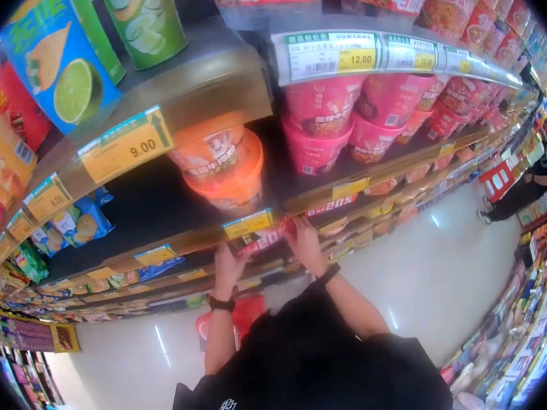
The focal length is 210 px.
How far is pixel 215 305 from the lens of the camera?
451 mm

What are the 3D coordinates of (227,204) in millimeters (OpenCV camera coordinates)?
(-66, -1, 298)

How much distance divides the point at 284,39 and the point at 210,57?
0.300 feet

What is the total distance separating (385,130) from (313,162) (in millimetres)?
134

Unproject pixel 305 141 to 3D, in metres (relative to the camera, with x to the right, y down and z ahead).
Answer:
(0.047, -0.095, 0.299)

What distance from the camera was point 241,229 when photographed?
37.0 centimetres

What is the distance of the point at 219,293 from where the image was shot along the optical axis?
44.7 cm

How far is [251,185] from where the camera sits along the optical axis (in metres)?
0.298

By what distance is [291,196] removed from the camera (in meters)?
0.433

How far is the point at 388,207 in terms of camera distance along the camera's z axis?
0.780 meters

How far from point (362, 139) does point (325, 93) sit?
16.2 centimetres

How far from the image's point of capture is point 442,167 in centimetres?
64.9

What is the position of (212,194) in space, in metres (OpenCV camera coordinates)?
(-0.079, -0.013, 0.264)

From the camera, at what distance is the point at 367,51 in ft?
0.412

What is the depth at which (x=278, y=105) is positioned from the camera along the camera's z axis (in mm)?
275

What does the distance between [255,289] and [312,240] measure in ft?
3.175

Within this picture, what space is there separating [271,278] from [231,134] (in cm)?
120.1
